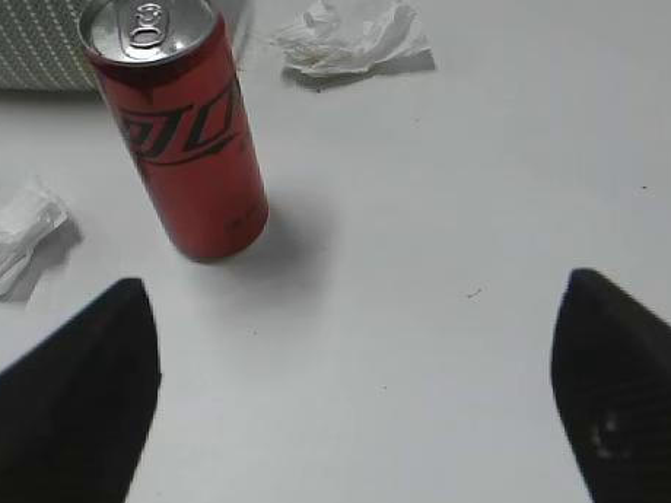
The can at (188,137) on the left side of the tool? Yes or no? yes
